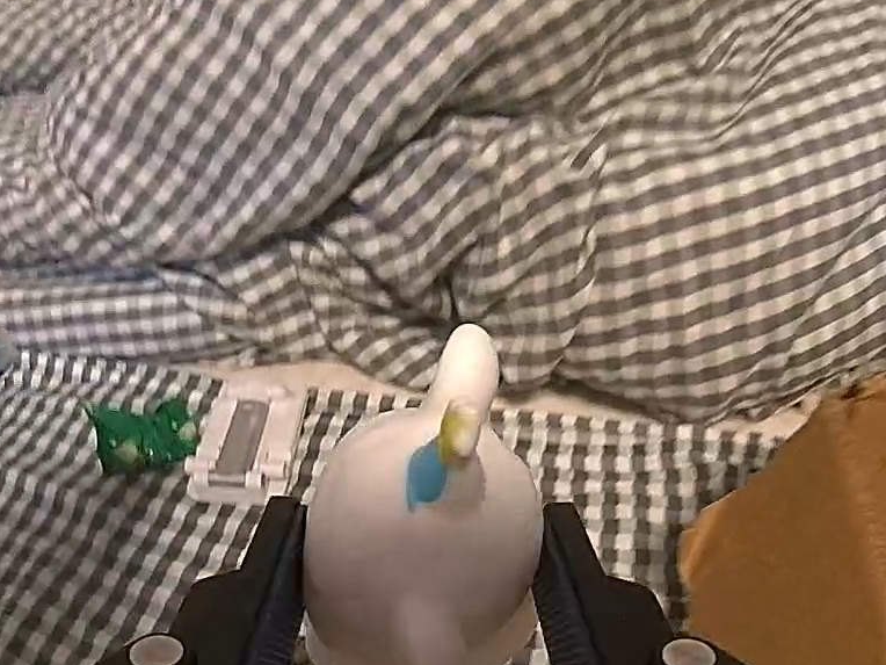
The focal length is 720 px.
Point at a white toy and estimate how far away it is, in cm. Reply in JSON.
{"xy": [425, 515], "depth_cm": 9.7}
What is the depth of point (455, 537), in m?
0.097
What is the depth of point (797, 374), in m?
0.405
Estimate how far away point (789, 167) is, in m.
0.371
